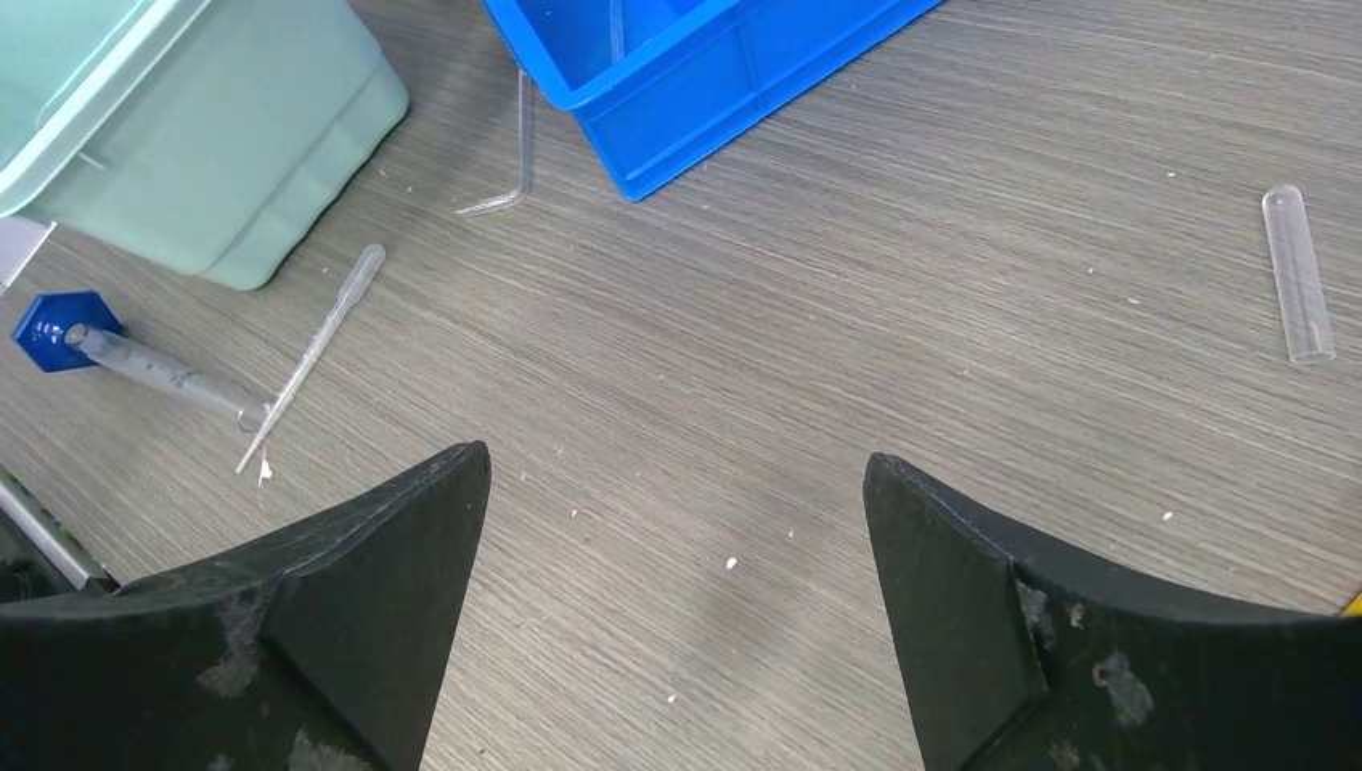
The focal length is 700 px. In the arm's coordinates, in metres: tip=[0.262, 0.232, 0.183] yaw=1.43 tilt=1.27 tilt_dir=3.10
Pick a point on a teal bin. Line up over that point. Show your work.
Teal bin: at (201, 111)
Spot straight below the gripper: (790, 565)
Gap right in the image ~ -0.268 m
Gap up in the image ~ 0.215 m
Image right, in the arm's axes = (cos(yaw), sin(yaw)) = (cos(1.43), sin(1.43)) = (0.140, 0.990)
Image up, in the arm's axes = (-sin(yaw), cos(yaw)) = (-0.990, 0.140)
Move = gap right * image right + gap up * image up = -0.268 * (0.140, 0.990) + 0.215 * (-0.990, 0.140) = (-0.250, -0.235) m
Goal = tip + move = (0.262, 0.232) + (-0.250, -0.235) = (0.012, -0.003) m
Distance to move = sqrt((-0.250)**2 + (-0.235)**2) = 0.343 m
Lined up already (within 0.02 m)? 0.343 >= 0.02, so no
